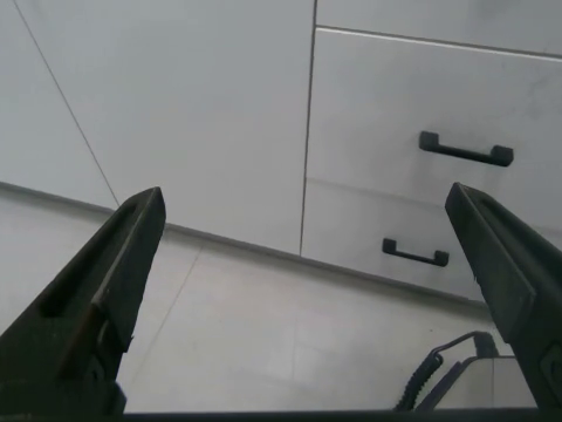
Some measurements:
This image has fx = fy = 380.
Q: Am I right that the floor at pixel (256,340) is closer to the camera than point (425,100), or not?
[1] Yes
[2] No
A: [2]
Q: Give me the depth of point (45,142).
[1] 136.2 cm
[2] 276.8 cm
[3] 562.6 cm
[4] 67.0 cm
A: [4]
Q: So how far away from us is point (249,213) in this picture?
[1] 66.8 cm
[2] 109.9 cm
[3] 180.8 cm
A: [1]
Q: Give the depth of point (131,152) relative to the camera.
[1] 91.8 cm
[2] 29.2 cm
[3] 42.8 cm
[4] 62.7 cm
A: [4]
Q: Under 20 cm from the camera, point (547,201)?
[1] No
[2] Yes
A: [1]
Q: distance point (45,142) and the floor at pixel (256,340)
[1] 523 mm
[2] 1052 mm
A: [1]
